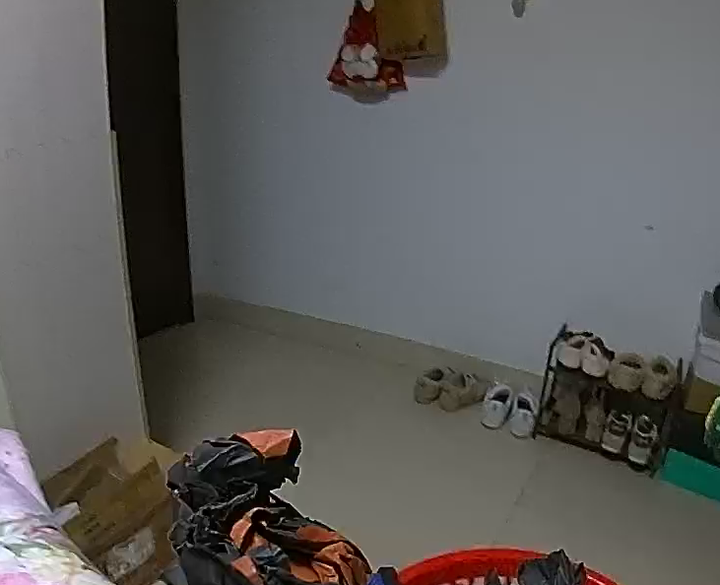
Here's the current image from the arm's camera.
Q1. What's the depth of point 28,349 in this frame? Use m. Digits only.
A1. 0.97

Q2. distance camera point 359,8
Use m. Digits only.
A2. 1.86

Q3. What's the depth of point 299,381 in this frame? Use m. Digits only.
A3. 2.02

